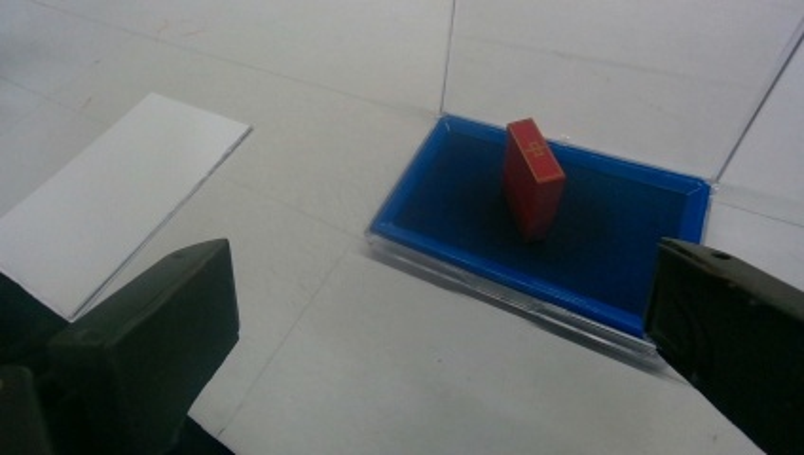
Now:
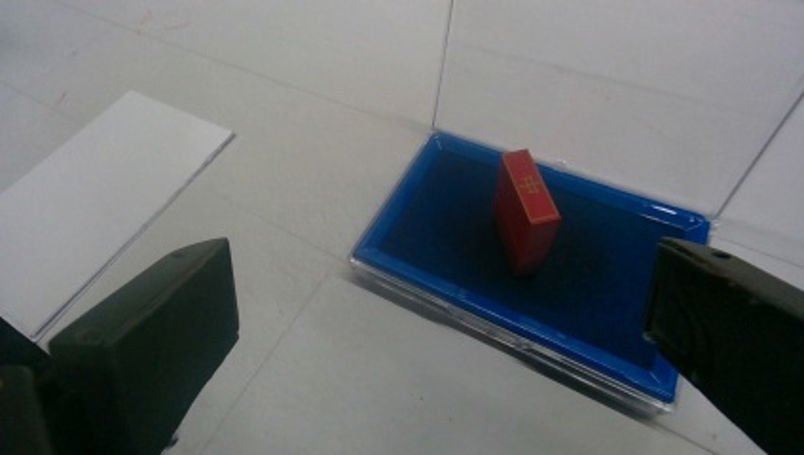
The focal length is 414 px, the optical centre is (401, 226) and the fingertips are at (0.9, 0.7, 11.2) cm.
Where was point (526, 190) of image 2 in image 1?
[531, 153]
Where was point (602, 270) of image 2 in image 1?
[607, 233]
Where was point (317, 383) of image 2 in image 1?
[339, 351]
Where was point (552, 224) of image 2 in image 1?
[558, 184]
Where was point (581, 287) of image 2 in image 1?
[588, 249]
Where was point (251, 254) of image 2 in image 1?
[271, 236]
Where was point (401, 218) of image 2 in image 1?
[414, 195]
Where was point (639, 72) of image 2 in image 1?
[637, 55]
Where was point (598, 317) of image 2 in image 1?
[606, 276]
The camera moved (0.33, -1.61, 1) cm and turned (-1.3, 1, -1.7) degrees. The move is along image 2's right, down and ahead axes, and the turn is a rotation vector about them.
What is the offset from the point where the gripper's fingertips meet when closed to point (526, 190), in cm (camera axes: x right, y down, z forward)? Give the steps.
In image 1: (531, 153)
Lens distortion: small
With the camera's turn undone = (531, 153) rotated by (1.3, -1, 1.7) degrees = (526, 147)
Disparity in y = 147 - 190 = -43 px
Pixels from centre = 147 - 226 = -79 px
Depth = (focal length * move down - pixels from centre * move ahead) / disparity = (414 * (-1.61) - (-79) * 1) / (-43) = (-666.54 - (-79)) / (-43) = -587.54 / (-43) = 13.7 cm
Right of the camera = (x - centre x) * depth / focal length = (526 - 401) * 13.7 / 414 = 4.1 cm
Down from the camera = (y - centre y) * depth / focal length = (190 - 226) * 13.7 / 414 = -1.2 cm
From the fingertips = (right, down, depth) - fingertips = (4.1, -1.2, 13.7) - (0.9, 0.7, 11.2) = (3.2, -1.9, 2.5) cm
Between the fingers? no
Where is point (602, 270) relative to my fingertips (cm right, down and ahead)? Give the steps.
In image 1: (607, 233)
Lens distortion: small
With the camera's turn undone = (607, 233) rotated by (1.3, -1, 1.7) degrees = (598, 230)
Disparity in y = 230 - 270 = -40 px
Pixels from centre = 230 - 226 = 4 px
Depth = (focal length * move down - pixels from centre * move ahead) / disparity = (414 * (-1.61) - 4 * 1) / (-40) = (-666.54 - 4) / (-40) = -670.54 / (-40) = 16.8 cm
Right of the camera = (x - centre x) * depth / focal length = (602 - 401) * 16.8 / 414 = 8.2 cm
Down from the camera = (y - centre y) * depth / focal length = (270 - 226) * 16.8 / 414 = 1.8 cm
From the fingertips = (right, down, depth) - fingertips = (8.2, 1.8, 16.8) - (0.9, 0.7, 11.2) = (7.3, 1.1, 5.6) cm
Between the fingers? no
